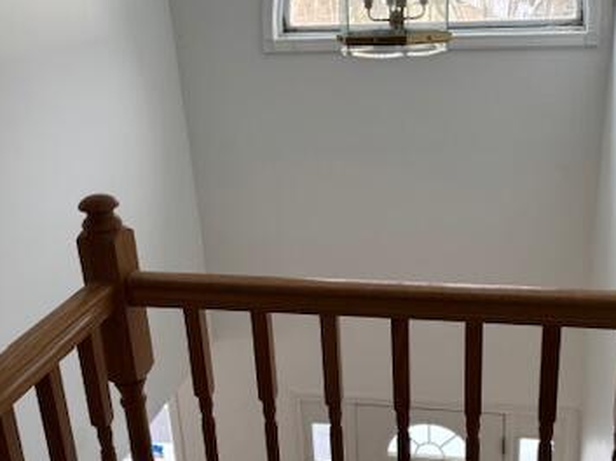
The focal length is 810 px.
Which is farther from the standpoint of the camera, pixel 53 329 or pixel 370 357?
pixel 370 357

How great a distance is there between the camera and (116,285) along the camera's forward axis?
4.55ft

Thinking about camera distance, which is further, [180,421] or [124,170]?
[180,421]

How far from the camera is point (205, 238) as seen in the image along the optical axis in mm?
4241

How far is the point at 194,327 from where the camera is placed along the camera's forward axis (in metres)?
1.42

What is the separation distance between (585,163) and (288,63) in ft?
4.72

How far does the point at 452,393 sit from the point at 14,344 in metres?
3.37

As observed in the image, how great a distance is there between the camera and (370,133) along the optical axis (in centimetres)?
383

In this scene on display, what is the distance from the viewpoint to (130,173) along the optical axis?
3472 millimetres

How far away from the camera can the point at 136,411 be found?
150cm

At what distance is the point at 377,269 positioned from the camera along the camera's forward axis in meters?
4.05

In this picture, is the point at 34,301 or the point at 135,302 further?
the point at 34,301

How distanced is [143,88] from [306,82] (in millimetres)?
738

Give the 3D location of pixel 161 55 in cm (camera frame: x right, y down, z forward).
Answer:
(-66, -79, 378)

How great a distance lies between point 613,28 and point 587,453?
1972 mm

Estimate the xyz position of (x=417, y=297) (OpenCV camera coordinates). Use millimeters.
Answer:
(170, 104, 1241)

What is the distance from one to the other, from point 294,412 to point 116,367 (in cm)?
322

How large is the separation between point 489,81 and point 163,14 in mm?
1510

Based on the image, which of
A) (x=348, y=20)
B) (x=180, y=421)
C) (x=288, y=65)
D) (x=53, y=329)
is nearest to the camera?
(x=53, y=329)

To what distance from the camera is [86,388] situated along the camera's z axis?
4.62ft

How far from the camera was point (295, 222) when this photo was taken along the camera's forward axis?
13.4 feet

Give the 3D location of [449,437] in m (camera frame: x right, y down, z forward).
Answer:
(0.81, 1.18, 4.55)

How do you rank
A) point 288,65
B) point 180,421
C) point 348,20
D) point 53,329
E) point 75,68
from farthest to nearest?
point 180,421 > point 288,65 > point 75,68 > point 348,20 > point 53,329
